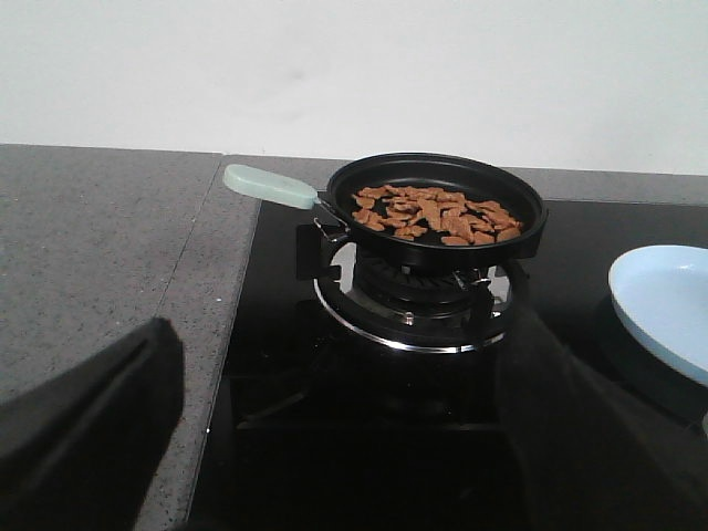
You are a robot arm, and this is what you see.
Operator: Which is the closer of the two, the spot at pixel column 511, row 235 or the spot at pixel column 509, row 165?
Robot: spot at pixel column 511, row 235
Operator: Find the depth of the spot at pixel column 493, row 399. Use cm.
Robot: 34.8
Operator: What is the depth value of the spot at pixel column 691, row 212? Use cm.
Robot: 61.8
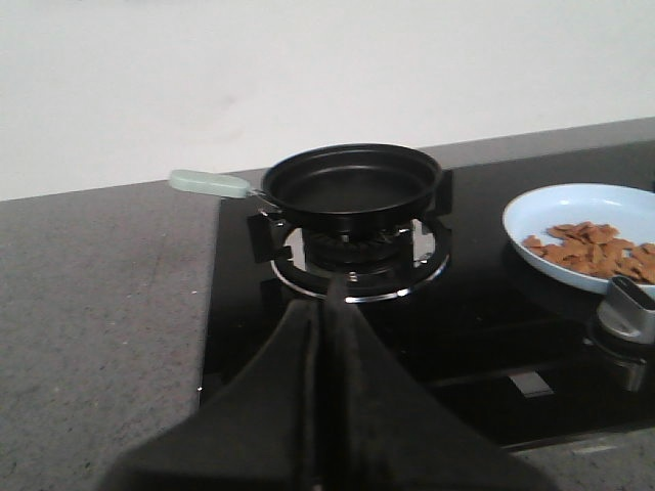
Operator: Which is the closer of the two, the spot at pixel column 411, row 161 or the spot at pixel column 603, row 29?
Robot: spot at pixel column 411, row 161
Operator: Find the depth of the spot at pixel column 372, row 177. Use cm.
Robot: 51.6
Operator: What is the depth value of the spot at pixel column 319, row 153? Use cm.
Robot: 52.9
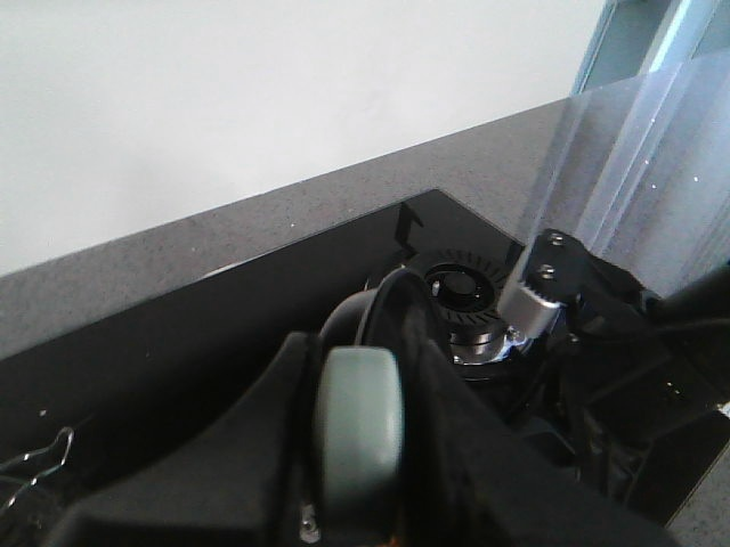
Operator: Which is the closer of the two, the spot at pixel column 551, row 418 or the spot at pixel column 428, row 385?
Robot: spot at pixel column 428, row 385
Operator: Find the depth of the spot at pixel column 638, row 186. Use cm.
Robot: 82.1
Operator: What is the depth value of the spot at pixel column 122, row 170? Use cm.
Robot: 53.6
